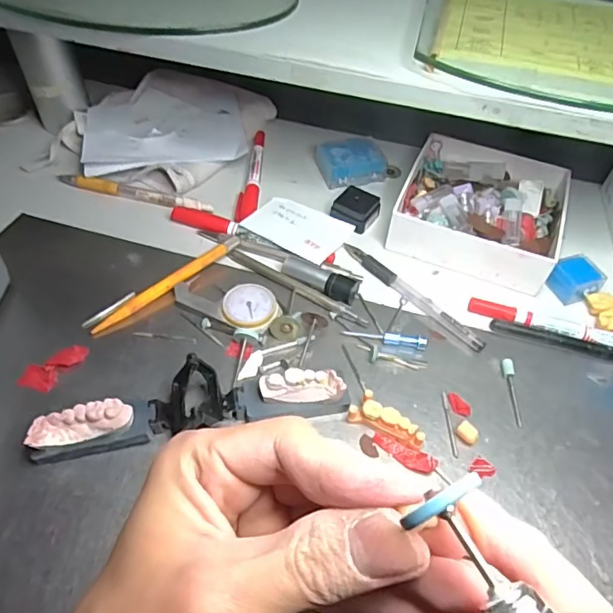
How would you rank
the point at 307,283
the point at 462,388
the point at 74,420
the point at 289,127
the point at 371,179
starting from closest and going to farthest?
the point at 74,420 < the point at 462,388 < the point at 307,283 < the point at 371,179 < the point at 289,127

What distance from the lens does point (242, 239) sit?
40.6 centimetres

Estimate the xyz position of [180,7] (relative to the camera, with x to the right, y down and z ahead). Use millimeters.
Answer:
(-91, -215, 363)

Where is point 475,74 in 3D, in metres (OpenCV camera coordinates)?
(0.104, -0.143, 0.314)

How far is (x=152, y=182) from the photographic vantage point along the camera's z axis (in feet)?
1.497

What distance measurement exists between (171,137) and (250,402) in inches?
11.36

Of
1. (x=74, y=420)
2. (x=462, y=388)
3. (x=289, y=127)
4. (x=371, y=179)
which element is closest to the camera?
(x=74, y=420)

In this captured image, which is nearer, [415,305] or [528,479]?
[528,479]

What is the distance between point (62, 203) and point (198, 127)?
144 mm

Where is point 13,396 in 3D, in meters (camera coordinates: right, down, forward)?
(-0.183, 0.056, 0.317)

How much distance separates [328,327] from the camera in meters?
0.358

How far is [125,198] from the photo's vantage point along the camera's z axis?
43.6cm

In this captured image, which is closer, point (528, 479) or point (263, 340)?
point (528, 479)

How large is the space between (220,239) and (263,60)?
5.43 inches

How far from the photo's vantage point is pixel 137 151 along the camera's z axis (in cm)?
45.4

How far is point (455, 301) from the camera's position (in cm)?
38.5

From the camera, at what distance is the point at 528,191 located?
418 mm

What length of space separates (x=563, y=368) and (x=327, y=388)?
0.170 metres

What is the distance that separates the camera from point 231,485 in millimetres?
149

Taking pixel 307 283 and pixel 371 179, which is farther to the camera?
pixel 371 179

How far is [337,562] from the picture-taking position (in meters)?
0.121

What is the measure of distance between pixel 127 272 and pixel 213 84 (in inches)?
9.49
